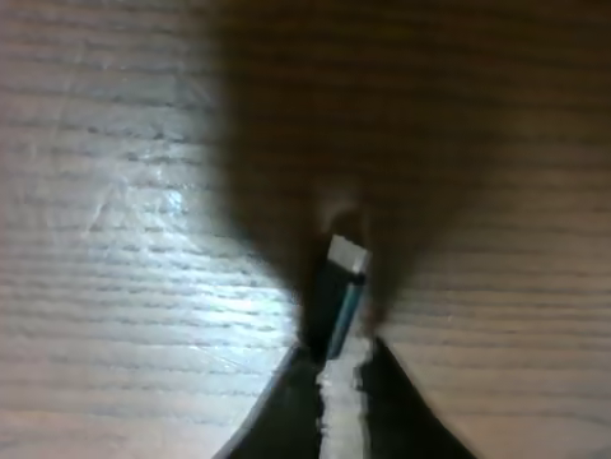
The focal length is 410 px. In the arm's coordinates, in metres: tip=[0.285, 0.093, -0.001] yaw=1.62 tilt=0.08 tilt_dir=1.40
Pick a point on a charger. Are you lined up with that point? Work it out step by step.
Charger: at (344, 300)
Spot straight below the gripper: (326, 361)
Gap right in the picture ≈ 0.004 m
Gap up in the picture ≈ 0.019 m
Picture right, in the arm's axes = (cos(yaw), sin(yaw)) = (cos(1.62), sin(1.62)) = (-0.049, 0.999)
Picture up, in the arm's axes = (-sin(yaw), cos(yaw)) = (-0.999, -0.049)
Move = gap right × picture right + gap up × picture up = 0.004 × (-0.049, 0.999) + 0.019 × (-0.999, -0.049) = (-0.019, 0.003) m
Goal = tip + move = (0.285, 0.093) + (-0.019, 0.003) = (0.266, 0.096) m
Length of the move = √((-0.019)² + 0.003²) = 0.019 m
Lined up (within 0.02 m)? 0.019 < 0.02, so yes
